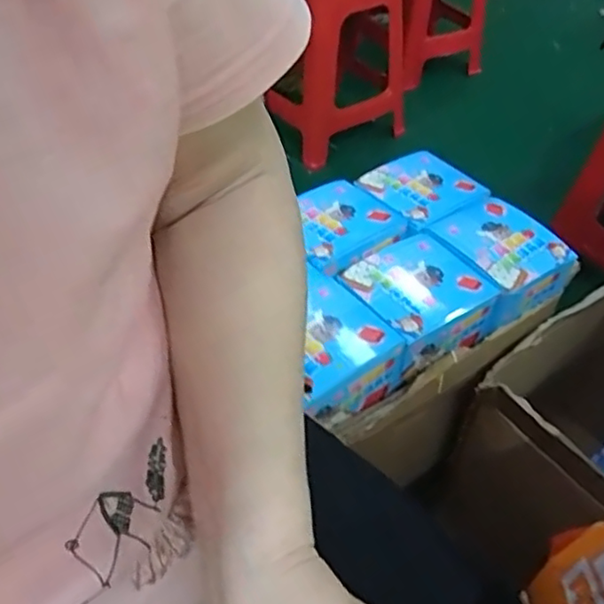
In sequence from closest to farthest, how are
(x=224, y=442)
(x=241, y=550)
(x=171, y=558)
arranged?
(x=241, y=550), (x=224, y=442), (x=171, y=558)

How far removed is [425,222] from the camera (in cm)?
90.9

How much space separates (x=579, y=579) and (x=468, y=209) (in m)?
0.540

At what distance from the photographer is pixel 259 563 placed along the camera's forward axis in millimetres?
223

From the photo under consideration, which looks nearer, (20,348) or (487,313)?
(20,348)

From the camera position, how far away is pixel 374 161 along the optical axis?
6.323 feet

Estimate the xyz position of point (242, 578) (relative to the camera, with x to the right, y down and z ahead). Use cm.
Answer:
(-2.1, 9.9, 22.4)

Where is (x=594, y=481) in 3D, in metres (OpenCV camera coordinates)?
(0.319, 0.194, 0.665)

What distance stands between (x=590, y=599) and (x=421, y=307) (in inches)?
14.26

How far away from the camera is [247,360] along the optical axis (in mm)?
284

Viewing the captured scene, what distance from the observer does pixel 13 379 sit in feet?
0.617

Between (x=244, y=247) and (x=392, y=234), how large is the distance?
1.948ft

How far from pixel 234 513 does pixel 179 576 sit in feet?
0.293

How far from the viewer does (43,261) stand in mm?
183

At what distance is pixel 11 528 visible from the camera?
0.223 metres

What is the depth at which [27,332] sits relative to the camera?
18.5cm

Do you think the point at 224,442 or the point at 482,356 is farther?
the point at 482,356

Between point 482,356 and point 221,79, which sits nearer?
point 221,79

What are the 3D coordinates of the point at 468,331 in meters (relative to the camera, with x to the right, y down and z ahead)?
(0.223, 0.039, 0.819)

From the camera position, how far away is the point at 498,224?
880mm

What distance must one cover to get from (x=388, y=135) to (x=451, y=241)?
43.37 inches

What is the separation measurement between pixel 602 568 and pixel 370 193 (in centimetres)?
58.6

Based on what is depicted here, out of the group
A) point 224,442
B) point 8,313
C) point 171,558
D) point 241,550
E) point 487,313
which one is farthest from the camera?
point 487,313
